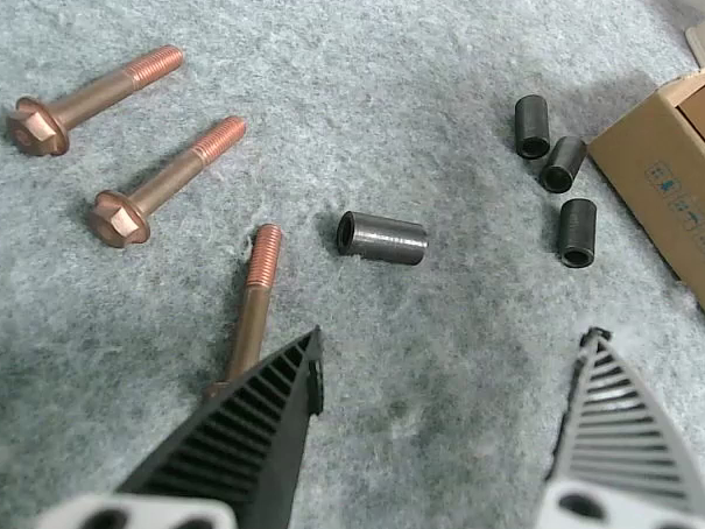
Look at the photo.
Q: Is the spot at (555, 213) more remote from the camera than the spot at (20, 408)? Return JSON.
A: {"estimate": true}
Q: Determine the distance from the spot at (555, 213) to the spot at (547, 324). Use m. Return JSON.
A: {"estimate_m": 0.071}
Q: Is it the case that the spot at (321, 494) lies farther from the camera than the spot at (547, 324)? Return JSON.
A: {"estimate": false}
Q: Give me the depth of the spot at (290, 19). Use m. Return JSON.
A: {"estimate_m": 0.263}
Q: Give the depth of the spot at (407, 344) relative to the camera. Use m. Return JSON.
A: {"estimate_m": 0.207}
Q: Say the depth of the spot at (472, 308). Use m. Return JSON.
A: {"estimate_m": 0.229}
